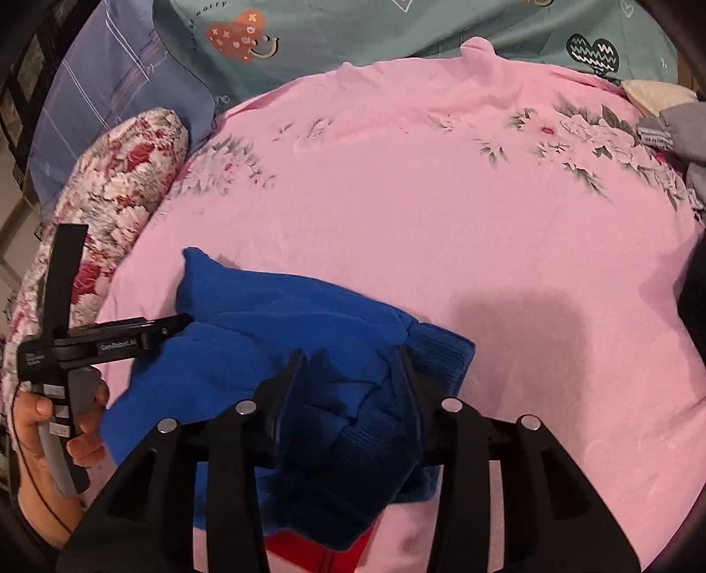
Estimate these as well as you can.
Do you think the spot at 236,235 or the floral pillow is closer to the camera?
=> the spot at 236,235
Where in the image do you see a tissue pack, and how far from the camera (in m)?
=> not visible
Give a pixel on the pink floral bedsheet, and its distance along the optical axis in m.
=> 441,198, 0.22 m
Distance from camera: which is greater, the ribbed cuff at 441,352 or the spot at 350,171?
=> the spot at 350,171
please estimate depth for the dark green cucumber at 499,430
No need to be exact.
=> not found
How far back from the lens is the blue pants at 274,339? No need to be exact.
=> 0.15 m
